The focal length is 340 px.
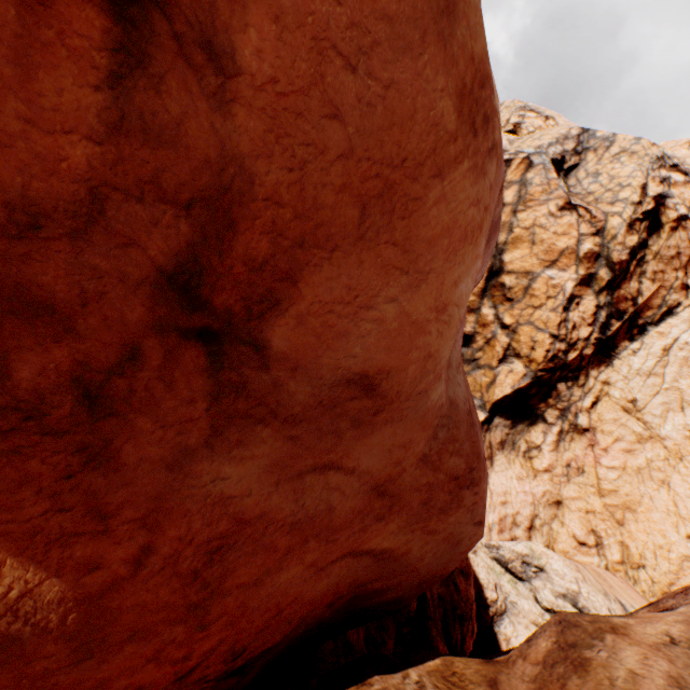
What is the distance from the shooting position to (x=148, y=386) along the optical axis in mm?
1970

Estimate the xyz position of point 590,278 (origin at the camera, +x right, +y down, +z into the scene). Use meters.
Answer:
(13.56, -3.67, 19.08)

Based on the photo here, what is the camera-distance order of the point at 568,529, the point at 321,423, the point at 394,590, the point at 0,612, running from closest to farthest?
1. the point at 0,612
2. the point at 321,423
3. the point at 394,590
4. the point at 568,529

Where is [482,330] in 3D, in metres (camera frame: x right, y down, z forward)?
(8.38, -0.89, 21.03)

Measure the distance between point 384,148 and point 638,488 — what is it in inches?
969

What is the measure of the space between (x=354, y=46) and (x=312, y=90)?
11.6 inches

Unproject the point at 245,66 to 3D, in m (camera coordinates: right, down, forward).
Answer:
(-0.45, -1.25, 1.54)

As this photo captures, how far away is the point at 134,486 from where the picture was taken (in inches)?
79.3

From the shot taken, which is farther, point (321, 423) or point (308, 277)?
point (321, 423)

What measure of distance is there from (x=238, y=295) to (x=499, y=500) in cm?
2045

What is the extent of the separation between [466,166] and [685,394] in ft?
83.0

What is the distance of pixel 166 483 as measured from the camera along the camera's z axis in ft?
6.97

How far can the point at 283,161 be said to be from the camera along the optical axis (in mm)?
1820

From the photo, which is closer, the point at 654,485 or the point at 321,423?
the point at 321,423

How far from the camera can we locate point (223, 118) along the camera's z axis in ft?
5.27

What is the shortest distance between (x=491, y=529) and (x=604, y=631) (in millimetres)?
15386

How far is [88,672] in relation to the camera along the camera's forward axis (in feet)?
7.16

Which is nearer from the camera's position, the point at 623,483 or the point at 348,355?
the point at 348,355

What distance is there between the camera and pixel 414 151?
216cm

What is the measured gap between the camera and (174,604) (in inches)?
94.0

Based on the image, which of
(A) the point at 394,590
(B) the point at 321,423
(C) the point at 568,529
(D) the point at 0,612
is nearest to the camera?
(D) the point at 0,612

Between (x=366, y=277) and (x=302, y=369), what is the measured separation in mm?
829

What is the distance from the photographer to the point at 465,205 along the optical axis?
8.66 feet
